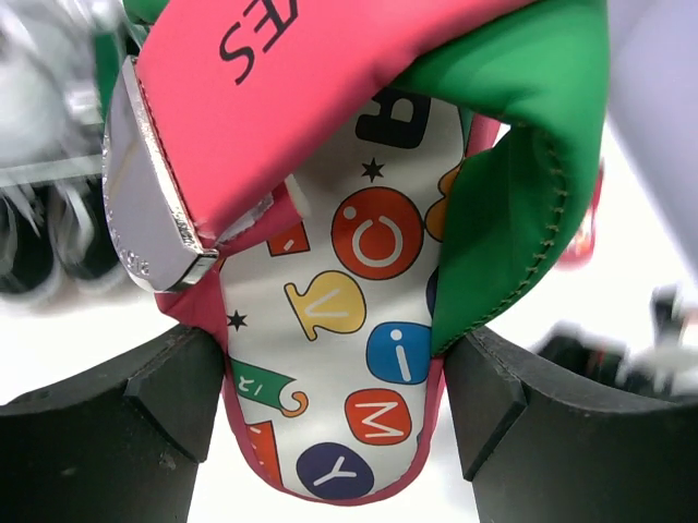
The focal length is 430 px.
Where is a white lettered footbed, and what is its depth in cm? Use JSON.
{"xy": [331, 300], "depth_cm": 12.3}
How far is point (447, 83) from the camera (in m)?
0.063
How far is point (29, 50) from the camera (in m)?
0.332
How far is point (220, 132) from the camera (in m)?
0.073
